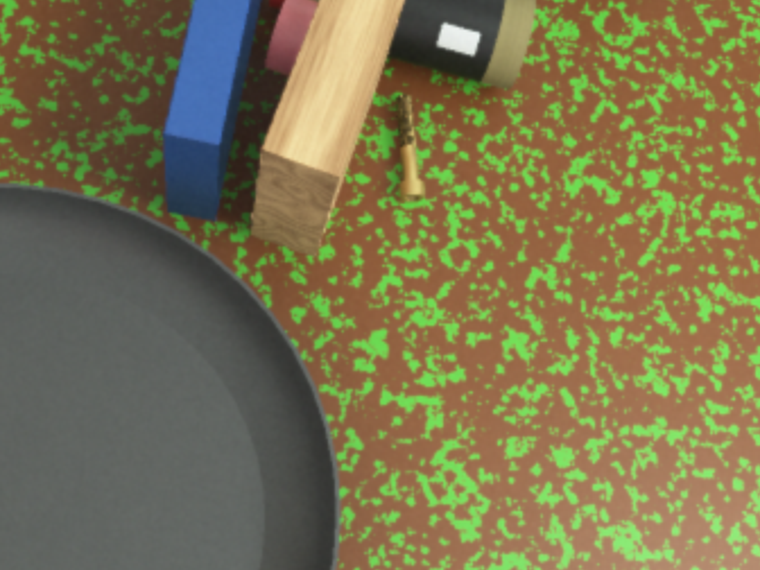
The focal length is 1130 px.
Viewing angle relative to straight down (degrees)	21
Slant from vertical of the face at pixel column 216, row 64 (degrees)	90
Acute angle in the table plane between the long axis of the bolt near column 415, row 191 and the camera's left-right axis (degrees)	86
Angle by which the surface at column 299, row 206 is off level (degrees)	90
